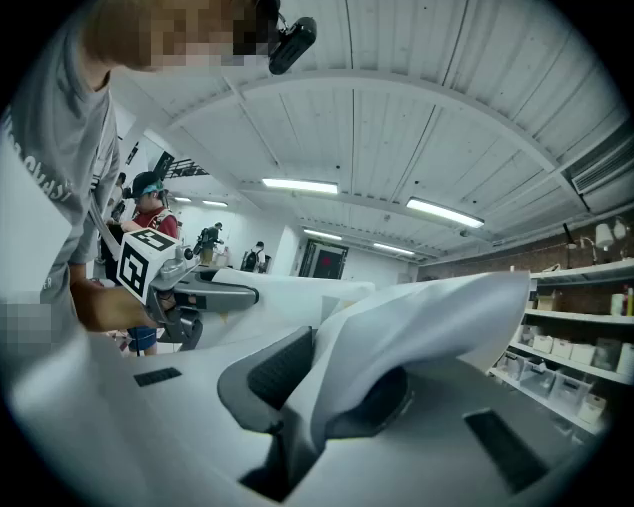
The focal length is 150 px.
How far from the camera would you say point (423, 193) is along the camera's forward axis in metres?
2.060

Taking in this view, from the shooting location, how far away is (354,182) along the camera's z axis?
242.2cm

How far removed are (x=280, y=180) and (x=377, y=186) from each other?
5.219ft

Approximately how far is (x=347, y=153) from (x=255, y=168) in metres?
1.826

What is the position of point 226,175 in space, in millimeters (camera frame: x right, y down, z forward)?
(-1997, -1725, 2824)

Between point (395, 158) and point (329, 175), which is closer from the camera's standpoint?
point (395, 158)

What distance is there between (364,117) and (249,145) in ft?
5.861

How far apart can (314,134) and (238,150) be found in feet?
4.765

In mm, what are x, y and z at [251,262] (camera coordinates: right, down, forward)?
(-1489, 206, 3272)

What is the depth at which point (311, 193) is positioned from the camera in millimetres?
2809

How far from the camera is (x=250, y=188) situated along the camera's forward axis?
3.130 metres

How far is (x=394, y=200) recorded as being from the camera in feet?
8.339

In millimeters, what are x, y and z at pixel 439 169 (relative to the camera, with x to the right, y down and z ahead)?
(1588, -1087, 1490)

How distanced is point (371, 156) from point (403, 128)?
1.925 feet

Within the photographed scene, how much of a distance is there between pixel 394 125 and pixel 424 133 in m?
0.336

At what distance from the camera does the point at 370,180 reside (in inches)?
88.19

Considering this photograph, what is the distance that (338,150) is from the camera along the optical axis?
1804mm

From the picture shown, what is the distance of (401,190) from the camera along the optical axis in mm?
2212

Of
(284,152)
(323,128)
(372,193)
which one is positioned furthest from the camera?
(372,193)

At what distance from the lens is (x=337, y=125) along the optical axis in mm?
1425

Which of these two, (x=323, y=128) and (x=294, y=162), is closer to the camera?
(x=323, y=128)

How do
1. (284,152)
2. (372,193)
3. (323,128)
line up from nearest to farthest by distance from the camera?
(323,128), (284,152), (372,193)

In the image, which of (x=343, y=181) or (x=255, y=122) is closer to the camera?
(x=255, y=122)
